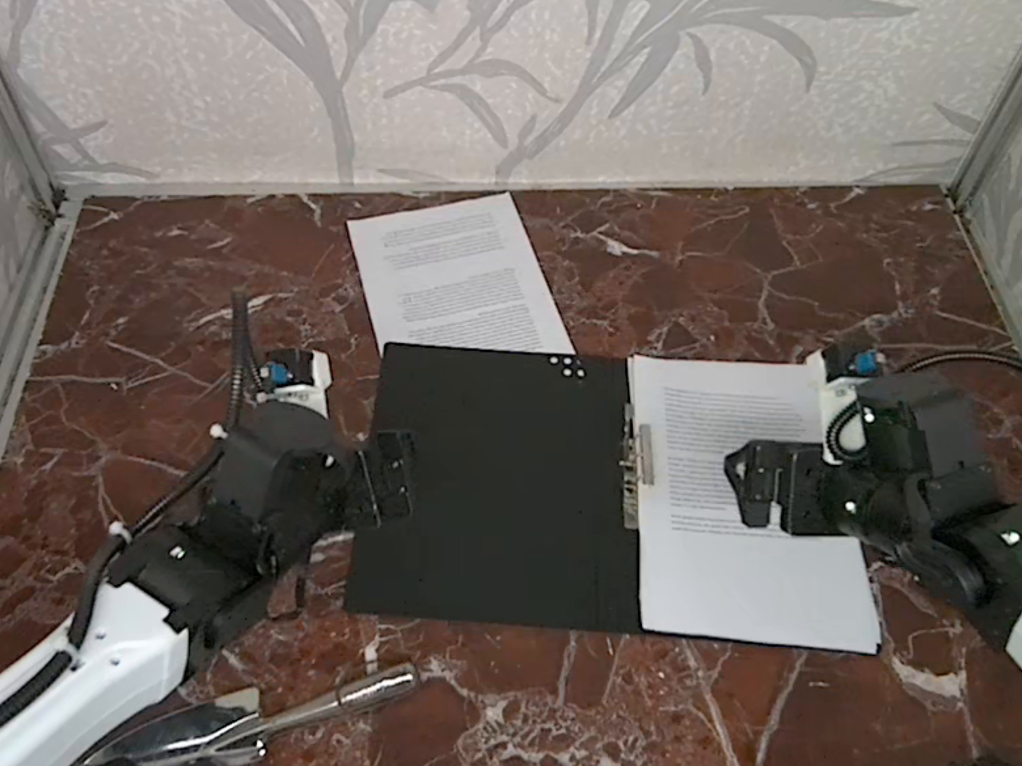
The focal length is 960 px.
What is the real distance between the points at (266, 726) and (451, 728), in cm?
15.8
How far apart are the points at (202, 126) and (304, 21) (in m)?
0.213
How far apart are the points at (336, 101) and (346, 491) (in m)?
0.589
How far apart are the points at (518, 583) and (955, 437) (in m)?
0.443
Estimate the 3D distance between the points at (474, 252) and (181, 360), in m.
0.366
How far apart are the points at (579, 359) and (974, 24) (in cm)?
59.5
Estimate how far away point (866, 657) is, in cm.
87.1
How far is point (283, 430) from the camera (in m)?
0.627
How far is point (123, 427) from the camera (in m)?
1.022
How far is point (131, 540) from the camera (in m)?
0.602
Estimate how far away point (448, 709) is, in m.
0.846
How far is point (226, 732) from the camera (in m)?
0.826
